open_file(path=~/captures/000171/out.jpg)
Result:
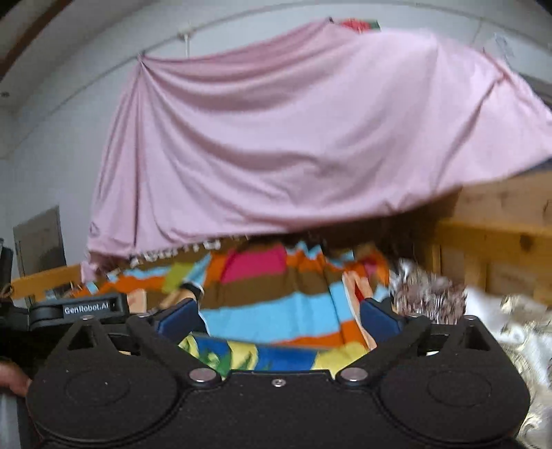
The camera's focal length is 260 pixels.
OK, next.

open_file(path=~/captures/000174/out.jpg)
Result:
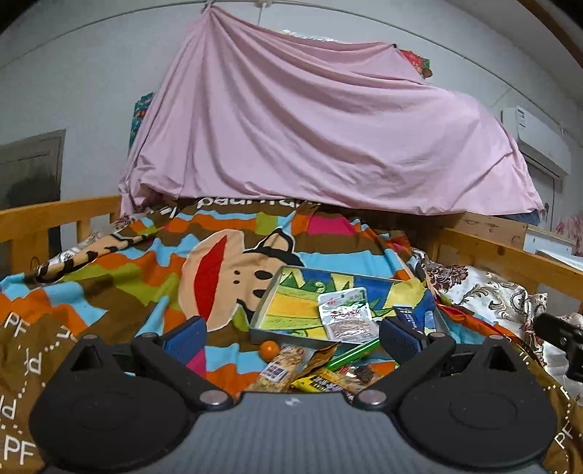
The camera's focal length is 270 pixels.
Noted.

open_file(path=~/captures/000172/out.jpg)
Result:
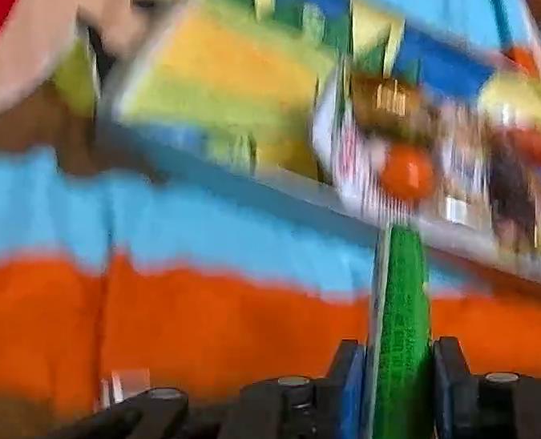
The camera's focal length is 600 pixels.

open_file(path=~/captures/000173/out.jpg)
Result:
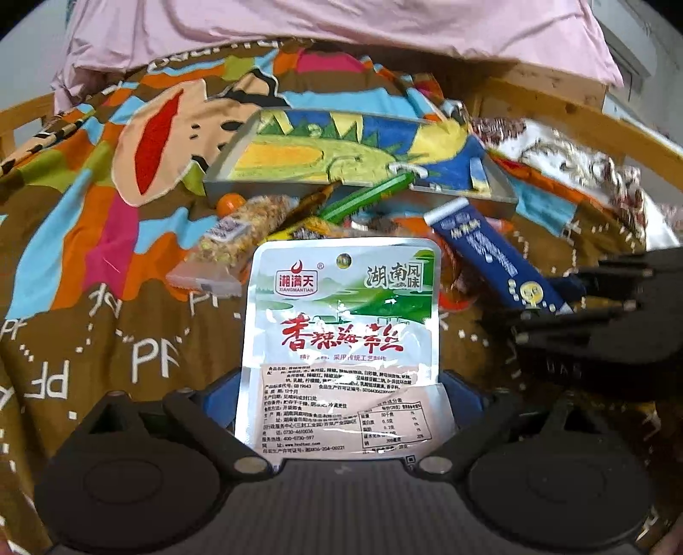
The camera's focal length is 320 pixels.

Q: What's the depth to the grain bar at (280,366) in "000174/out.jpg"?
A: about 0.333 metres
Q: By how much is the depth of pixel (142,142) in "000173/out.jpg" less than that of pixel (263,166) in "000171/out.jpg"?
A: 0.258 metres
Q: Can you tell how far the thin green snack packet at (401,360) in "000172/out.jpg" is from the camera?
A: about 0.136 metres
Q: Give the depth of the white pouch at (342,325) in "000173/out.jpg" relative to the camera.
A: about 0.147 metres
